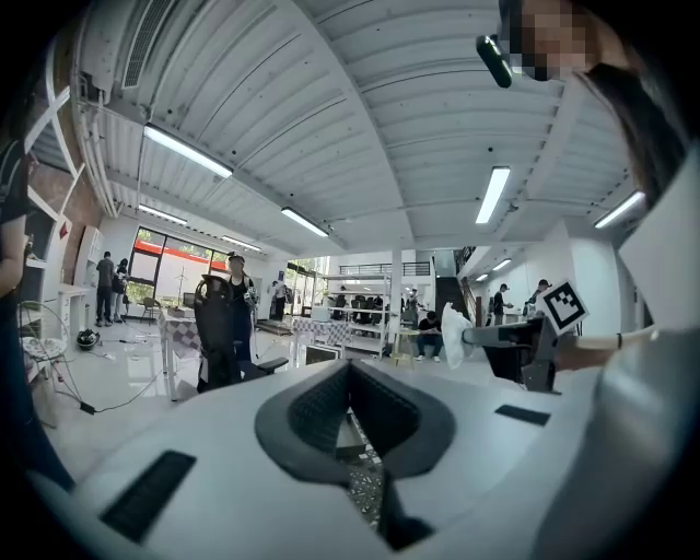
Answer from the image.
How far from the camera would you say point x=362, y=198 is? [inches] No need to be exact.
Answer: roughly 104 in
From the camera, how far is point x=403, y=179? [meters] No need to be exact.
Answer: roughly 2.11 m
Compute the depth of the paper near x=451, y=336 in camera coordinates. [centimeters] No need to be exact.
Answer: roughly 22 cm
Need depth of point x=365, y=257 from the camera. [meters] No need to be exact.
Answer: roughly 5.27 m
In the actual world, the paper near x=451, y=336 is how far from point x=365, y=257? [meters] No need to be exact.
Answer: roughly 5.12 m
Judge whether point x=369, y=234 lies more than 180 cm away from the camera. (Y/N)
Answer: Y
